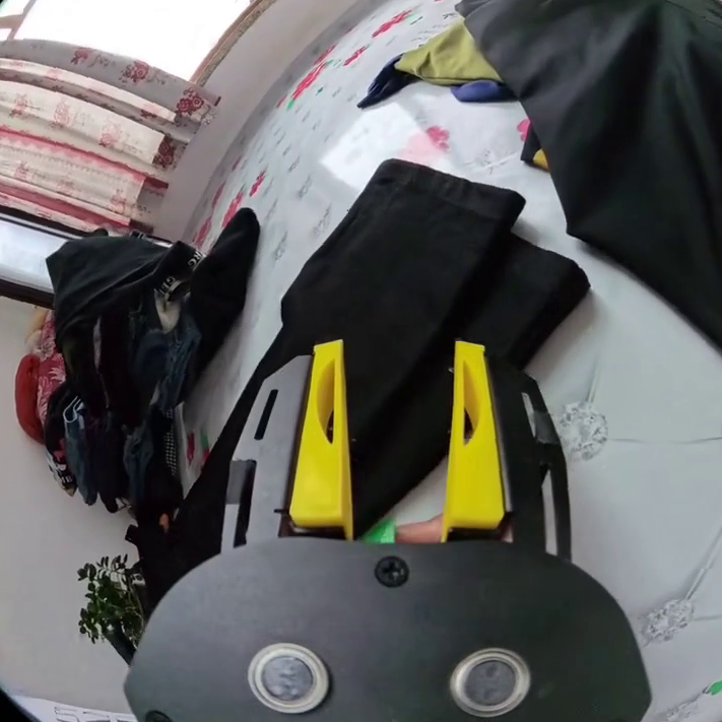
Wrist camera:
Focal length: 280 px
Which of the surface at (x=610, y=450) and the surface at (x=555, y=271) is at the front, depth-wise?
surface at (x=610, y=450)
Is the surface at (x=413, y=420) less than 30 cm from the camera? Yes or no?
yes
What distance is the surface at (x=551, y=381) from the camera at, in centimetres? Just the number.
17.3
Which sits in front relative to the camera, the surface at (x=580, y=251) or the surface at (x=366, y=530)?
surface at (x=580, y=251)
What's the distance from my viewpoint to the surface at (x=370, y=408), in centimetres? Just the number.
25.4
